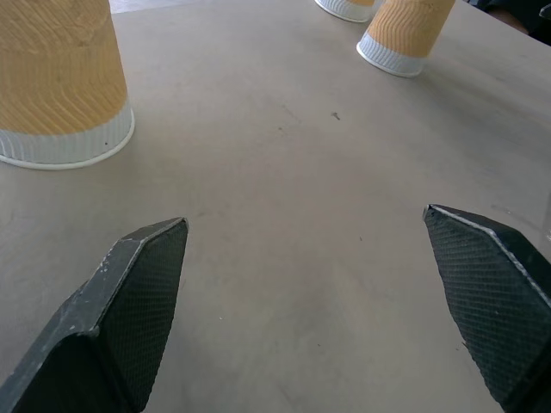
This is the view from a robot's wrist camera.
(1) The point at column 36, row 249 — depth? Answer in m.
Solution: Around 0.125 m
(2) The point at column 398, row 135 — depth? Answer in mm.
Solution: Around 254 mm
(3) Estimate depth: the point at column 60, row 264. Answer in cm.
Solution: Around 12.4 cm
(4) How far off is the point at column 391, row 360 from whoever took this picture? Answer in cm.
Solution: Around 13.8 cm
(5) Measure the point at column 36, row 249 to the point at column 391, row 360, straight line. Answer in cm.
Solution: Around 14.4 cm
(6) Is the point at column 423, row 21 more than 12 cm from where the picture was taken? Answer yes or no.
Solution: Yes
